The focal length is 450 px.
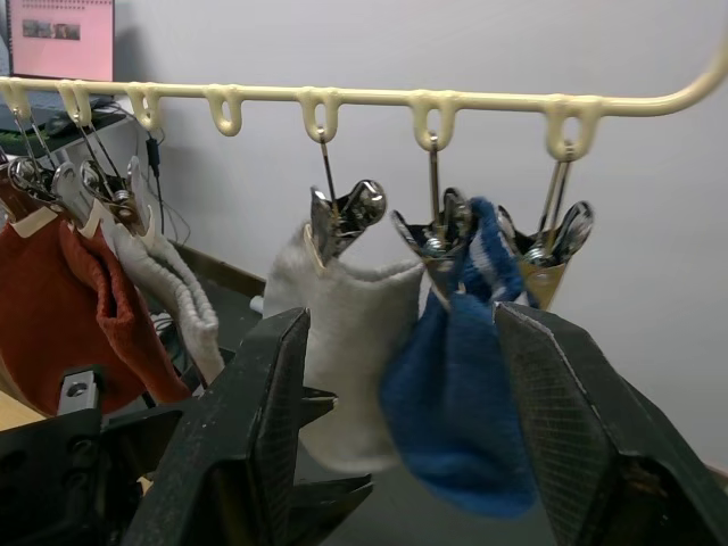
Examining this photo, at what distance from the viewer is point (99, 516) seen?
0.13 m

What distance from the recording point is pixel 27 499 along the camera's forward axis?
0.13m

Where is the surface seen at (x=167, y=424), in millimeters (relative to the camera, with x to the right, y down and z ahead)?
(-72, 56, 160)

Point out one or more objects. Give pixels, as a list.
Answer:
- light grey sock [171,291]
- empty silver clip [559,245]

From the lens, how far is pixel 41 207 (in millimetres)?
253

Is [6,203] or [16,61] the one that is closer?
[6,203]

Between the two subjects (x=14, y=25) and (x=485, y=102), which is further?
(x=14, y=25)

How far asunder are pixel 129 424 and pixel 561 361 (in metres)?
0.14

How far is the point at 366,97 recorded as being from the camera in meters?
0.18

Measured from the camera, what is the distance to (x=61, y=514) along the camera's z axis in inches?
4.92

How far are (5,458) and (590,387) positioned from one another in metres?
0.16

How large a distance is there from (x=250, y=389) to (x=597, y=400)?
0.05m

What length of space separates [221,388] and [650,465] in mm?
63

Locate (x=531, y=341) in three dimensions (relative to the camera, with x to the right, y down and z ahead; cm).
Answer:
(3.2, 1.4, 8.5)

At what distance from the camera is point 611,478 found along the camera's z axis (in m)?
0.06

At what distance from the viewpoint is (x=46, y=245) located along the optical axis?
26.7 cm

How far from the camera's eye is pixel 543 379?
7.9 centimetres

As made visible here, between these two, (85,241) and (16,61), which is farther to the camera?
(16,61)
